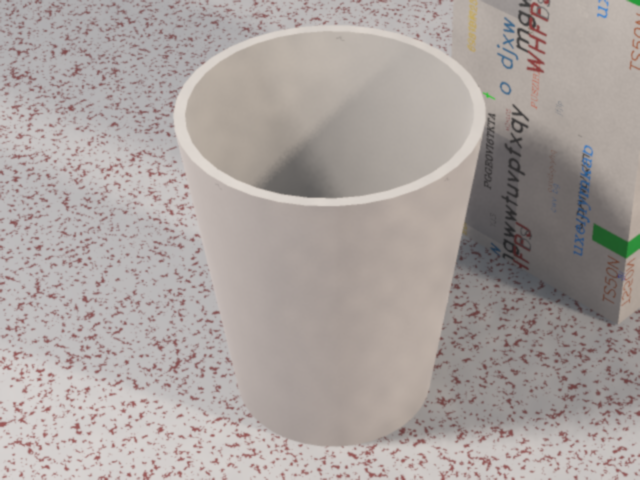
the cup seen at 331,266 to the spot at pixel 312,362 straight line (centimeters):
3.9
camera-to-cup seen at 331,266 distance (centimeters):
42.9
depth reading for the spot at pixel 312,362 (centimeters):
45.8
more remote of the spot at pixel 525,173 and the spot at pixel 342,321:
spot at pixel 525,173
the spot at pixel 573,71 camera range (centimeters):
48.3
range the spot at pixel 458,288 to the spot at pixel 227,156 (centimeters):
9.8
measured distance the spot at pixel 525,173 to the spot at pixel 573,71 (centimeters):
4.6
